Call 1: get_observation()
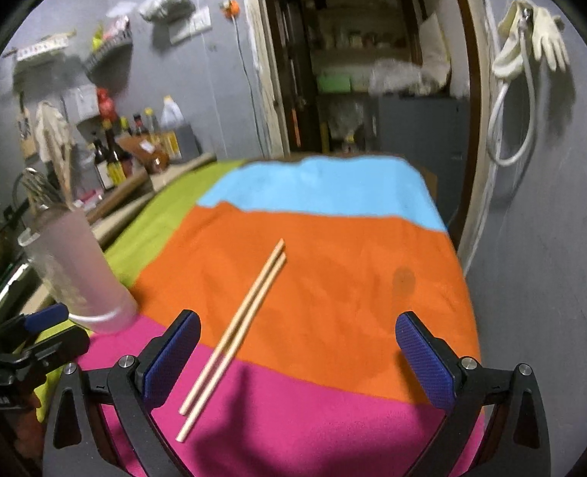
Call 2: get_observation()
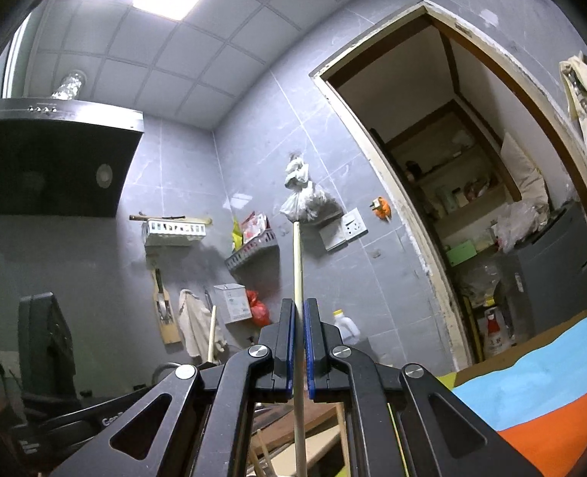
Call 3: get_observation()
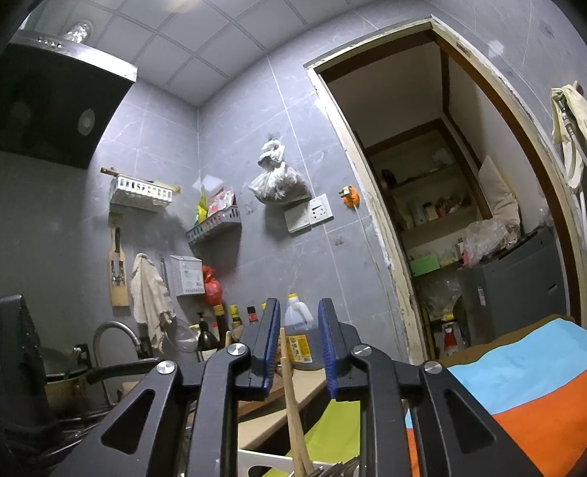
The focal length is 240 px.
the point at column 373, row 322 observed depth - 66.4 cm
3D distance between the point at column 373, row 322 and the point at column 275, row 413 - 41.1 cm
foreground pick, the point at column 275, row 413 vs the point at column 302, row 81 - the point at column 275, row 413
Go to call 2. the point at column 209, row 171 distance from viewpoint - 126.7 cm
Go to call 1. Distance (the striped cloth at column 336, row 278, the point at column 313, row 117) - 146.1 cm
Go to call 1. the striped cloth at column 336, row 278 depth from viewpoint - 20.3 cm
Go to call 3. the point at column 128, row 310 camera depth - 63.3 cm
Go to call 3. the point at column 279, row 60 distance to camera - 101.5 cm
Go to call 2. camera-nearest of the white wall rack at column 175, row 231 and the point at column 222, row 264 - the white wall rack at column 175, row 231
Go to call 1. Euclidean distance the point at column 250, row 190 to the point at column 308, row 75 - 130.6 cm
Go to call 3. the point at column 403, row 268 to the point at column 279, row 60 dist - 119.7 cm
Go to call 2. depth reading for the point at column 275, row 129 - 105.0 cm
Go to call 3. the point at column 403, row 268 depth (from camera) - 67.2 cm
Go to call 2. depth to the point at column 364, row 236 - 76.5 cm
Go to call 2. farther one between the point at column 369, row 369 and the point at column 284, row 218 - the point at column 284, row 218
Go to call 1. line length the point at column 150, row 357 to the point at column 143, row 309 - 17.6 cm
